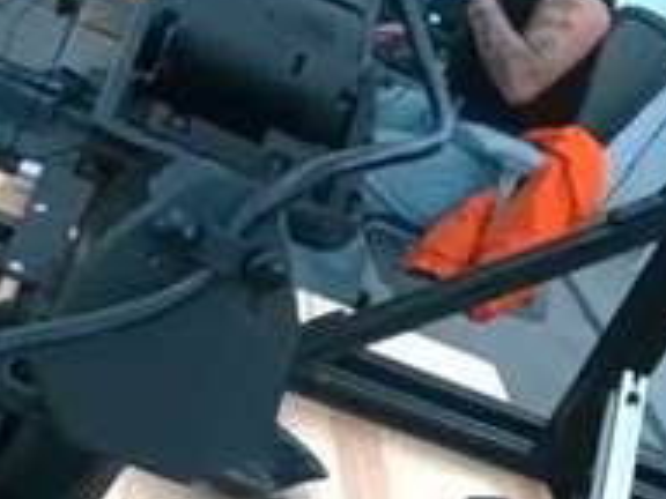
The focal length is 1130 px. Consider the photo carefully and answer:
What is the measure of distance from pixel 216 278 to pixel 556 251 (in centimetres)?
49.9

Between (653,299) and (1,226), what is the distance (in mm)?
445

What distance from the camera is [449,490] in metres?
0.746

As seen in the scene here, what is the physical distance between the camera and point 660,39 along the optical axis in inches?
92.42

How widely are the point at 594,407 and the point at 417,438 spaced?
0.419 feet

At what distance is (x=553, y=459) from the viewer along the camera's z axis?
816 mm

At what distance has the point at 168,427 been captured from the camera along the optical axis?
27.7cm

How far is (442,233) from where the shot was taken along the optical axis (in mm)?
2471

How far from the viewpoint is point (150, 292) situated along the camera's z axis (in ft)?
0.897

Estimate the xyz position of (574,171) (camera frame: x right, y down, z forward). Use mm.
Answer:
(483, -152, 2319)

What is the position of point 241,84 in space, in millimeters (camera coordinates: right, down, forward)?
(-27, -47, 331)

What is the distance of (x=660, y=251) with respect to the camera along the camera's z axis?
0.756 meters

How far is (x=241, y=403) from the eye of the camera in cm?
28.2

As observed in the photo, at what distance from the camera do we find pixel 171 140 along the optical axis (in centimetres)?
32.1

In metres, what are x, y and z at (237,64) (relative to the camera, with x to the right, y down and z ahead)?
(-0.028, -0.053, 0.330)
